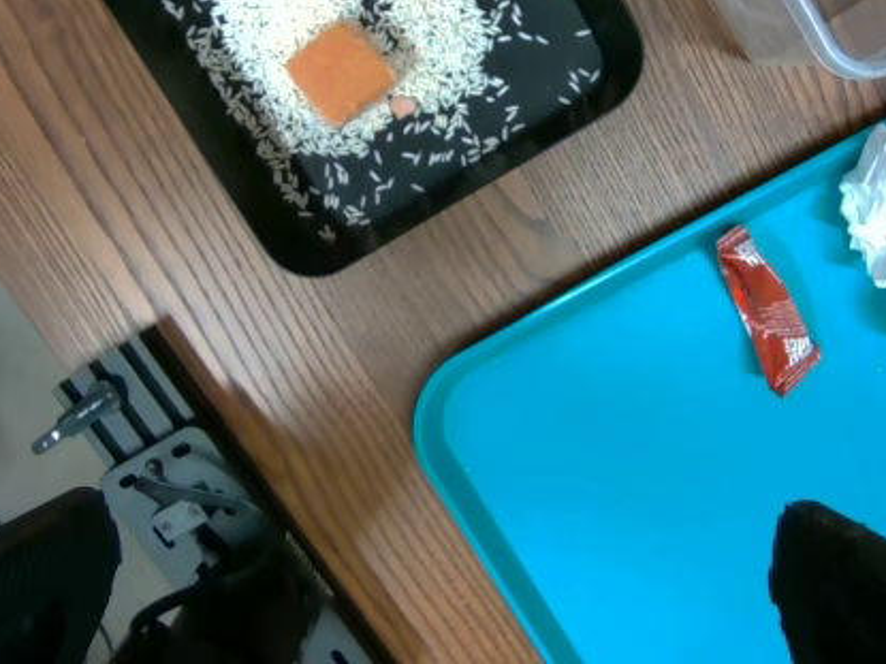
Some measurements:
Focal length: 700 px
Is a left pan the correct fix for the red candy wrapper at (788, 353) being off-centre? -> No
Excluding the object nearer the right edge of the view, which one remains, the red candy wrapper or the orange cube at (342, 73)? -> The orange cube
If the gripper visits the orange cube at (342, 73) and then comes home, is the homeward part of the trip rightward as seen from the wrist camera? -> Yes
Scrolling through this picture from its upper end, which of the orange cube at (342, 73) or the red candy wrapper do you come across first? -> The orange cube
